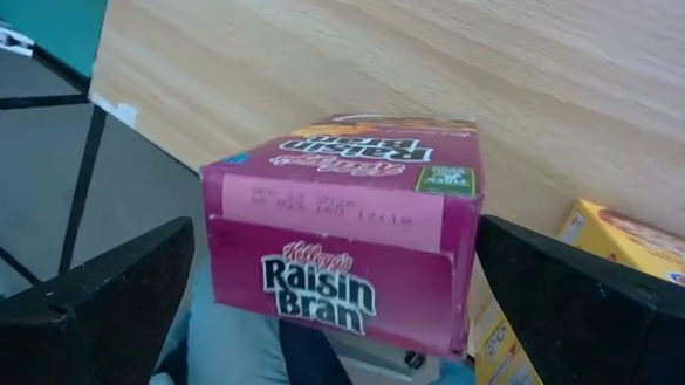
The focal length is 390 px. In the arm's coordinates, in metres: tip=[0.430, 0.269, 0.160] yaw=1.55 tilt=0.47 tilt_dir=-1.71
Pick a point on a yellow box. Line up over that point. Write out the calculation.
Yellow box: pixel (627, 245)
Where the gripper would land: (346, 240)
Error right in the picture ≈ 0.081 m
Error up in the picture ≈ -0.013 m
Picture right, in the arm's axes = (cos(yaw), sin(yaw)) = (cos(1.55), sin(1.55)) = (0.021, 1.000)
Picture up, in the arm's axes = (-sin(yaw), cos(yaw)) = (-1.000, 0.021)
Move = error right × picture right + error up × picture up = 0.081 × (0.021, 1.000) + (-0.013) × (-1.000, 0.021) = (0.015, 0.081) m
Goal = tip + move = (0.430, 0.269) + (0.015, 0.081) = (0.445, 0.350) m
Distance to move = √(0.015² + 0.081²) = 0.082 m
Lined up before moving (within 0.02 m)? 0.082 ≥ 0.02, so no
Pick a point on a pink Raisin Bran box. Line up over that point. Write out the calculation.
Pink Raisin Bran box: pixel (344, 233)
Where the gripper would land: (346, 240)
Error right in the picture ≈ 0.005 m
Error up in the picture ≈ 0.008 m
Picture right, in the arm's axes = (cos(yaw), sin(yaw)) = (cos(1.55), sin(1.55)) = (0.021, 1.000)
Picture up, in the arm's axes = (-sin(yaw), cos(yaw)) = (-1.000, 0.021)
Move = error right × picture right + error up × picture up = 0.005 × (0.021, 1.000) + 0.008 × (-1.000, 0.021) = (-0.008, 0.005) m
Goal = tip + move = (0.430, 0.269) + (-0.008, 0.005) = (0.422, 0.274) m
Distance to move = √((-0.008)² + 0.005²) = 0.009 m
Lined up before moving (within 0.02 m)? 0.009 < 0.02, so yes
